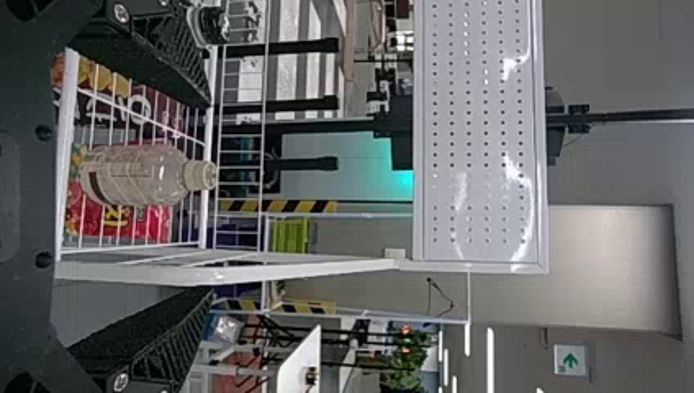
From the spot at 642,370 to the flat white rectangular sign near 570,361 it is 60 centimetres.
From the spot at 542,177 to the spot at 388,194 it is 145 centimetres.
From the spot at 527,118 to the spot at 126,153 it is 52 centimetres.
From the spot at 367,185 to the spot at 498,180 it is 146 centimetres.
Of the spot at 388,194 and the flat white rectangular sign near 570,361, the more distant from the viewpoint is the flat white rectangular sign near 570,361.
Between the spot at 498,180 and the spot at 642,370, the more distant from the lens is the spot at 642,370.
The spot at 126,153 is at a depth of 35 centimetres.
Relative to the camera, the spot at 367,185 sits at a depth of 198 centimetres.
